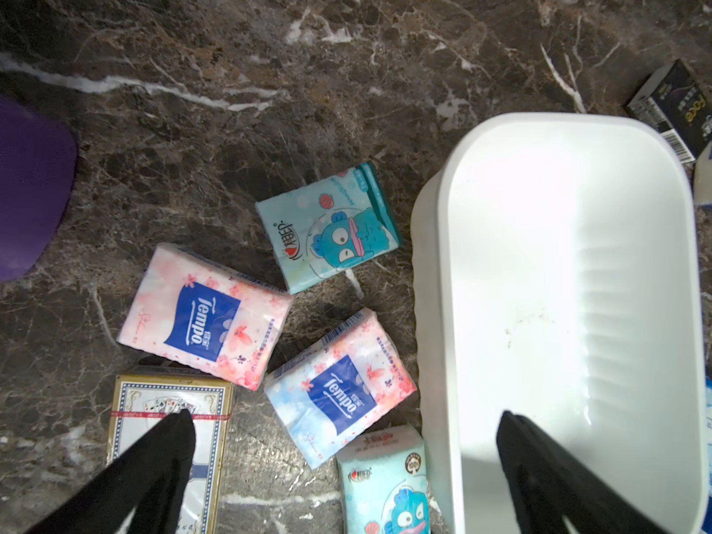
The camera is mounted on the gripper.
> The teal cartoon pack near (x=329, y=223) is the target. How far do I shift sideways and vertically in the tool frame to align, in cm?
Left by 1.3 cm, up by 2.9 cm.
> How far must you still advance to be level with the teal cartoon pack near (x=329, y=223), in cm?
~9.7 cm.
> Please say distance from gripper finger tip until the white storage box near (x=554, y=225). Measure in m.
~0.220 m.
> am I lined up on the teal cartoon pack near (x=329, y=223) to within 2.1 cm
No.
